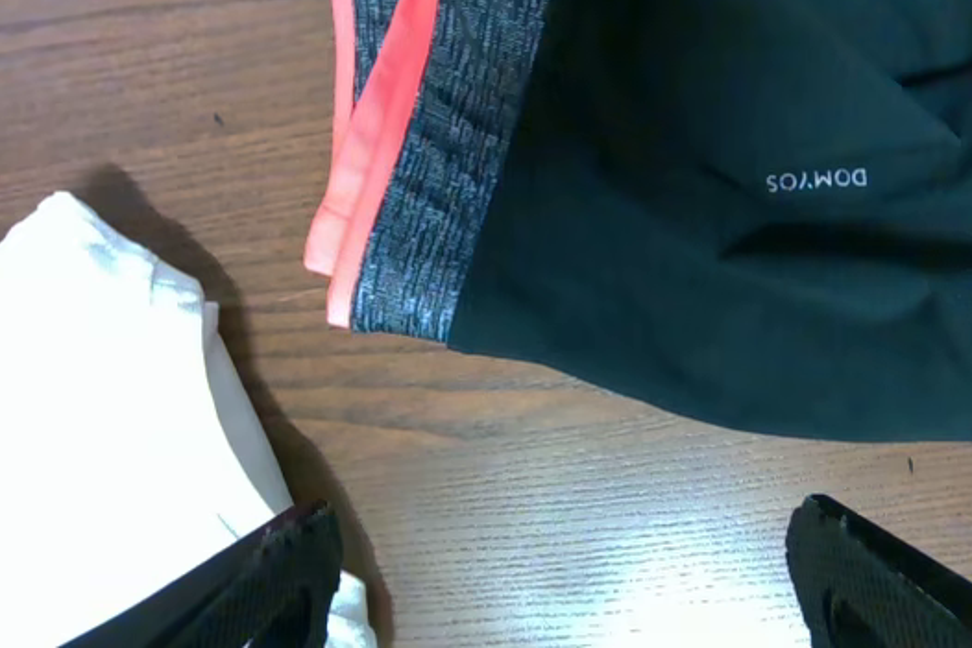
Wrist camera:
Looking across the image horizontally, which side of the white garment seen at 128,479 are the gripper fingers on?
right

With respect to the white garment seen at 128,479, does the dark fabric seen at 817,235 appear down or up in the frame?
up

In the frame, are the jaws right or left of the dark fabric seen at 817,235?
left

